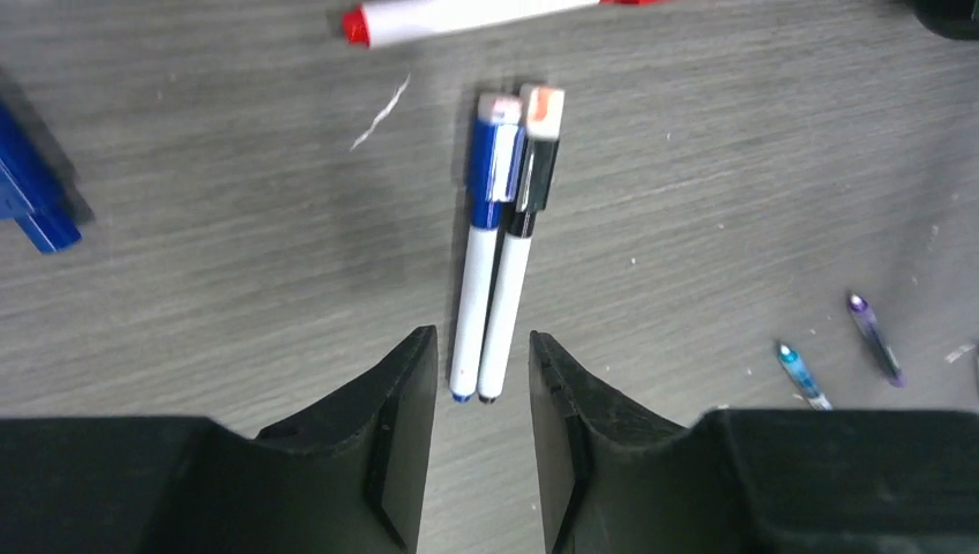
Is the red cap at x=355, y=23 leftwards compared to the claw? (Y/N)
Y
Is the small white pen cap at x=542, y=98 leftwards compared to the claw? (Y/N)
N
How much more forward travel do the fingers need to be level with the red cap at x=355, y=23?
43 millimeters
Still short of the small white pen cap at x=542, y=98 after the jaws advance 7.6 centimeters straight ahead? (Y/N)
N
